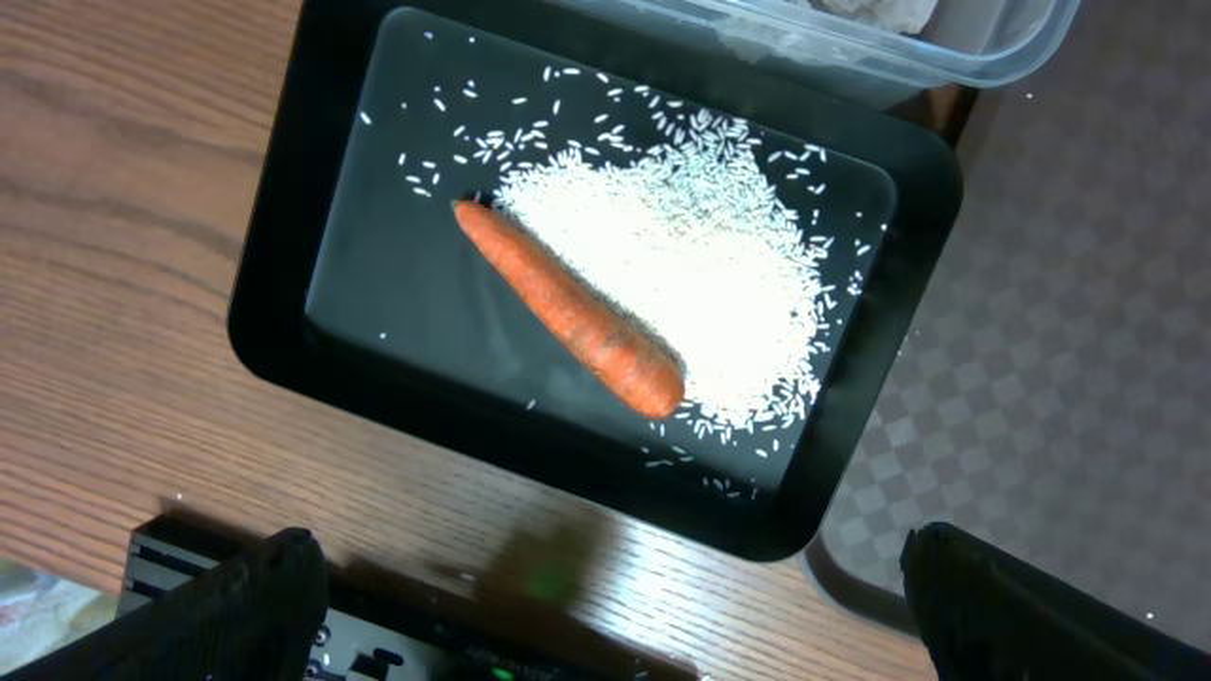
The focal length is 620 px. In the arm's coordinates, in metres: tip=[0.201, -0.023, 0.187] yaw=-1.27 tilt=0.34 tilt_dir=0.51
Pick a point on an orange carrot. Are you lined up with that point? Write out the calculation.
Orange carrot: at (629, 362)
Where the gripper would land: (636, 370)
Offset right in the picture ~ -0.003 m
Offset up in the picture ~ 0.003 m
Picture right, in the arm's axes = (cos(yaw), sin(yaw)) = (cos(-1.27), sin(-1.27)) = (0.296, -0.955)
Picture up, in the arm's axes = (-sin(yaw), cos(yaw)) = (0.955, 0.296)
Move = offset right * picture right + offset up * picture up = -0.003 * (0.296, -0.955) + 0.003 * (0.955, 0.296) = (0.002, 0.004) m
Goal = tip + move = (0.201, -0.023) + (0.002, 0.004) = (0.203, -0.019) m
Distance to move = sqrt(0.002**2 + 0.004**2) = 0.004 m
Lined up (within 0.02 m)? 0.004 < 0.02, so yes
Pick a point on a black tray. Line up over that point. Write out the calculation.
Black tray: at (360, 333)
Where the gripper would land: (636, 370)
Offset right in the picture ~ -0.138 m
Offset up in the picture ~ 0.010 m
Picture right, in the arm's axes = (cos(yaw), sin(yaw)) = (cos(-1.27), sin(-1.27)) = (0.296, -0.955)
Picture up, in the arm's axes = (-sin(yaw), cos(yaw)) = (0.955, 0.296)
Move = offset right * picture right + offset up * picture up = -0.138 * (0.296, -0.955) + 0.010 * (0.955, 0.296) = (-0.031, 0.135) m
Goal = tip + move = (0.201, -0.023) + (-0.031, 0.135) = (0.170, 0.112) m
Distance to move = sqrt((-0.031)**2 + 0.135**2) = 0.139 m
Lined up to begin with (within 0.02 m)? 0.139 >= 0.02, so no
